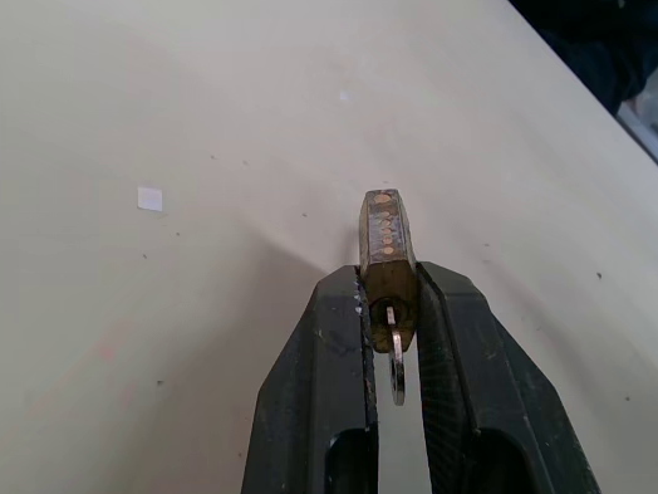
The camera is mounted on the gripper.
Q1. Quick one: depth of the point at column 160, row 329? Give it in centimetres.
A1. 8.2cm

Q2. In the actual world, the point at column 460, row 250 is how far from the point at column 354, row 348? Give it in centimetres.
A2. 9.4cm

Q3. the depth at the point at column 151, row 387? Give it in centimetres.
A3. 7.6cm

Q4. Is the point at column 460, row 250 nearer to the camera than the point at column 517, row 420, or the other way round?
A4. the point at column 517, row 420

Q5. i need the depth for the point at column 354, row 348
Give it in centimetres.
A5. 7.0cm

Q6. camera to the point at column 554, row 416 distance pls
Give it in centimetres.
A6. 6.2cm

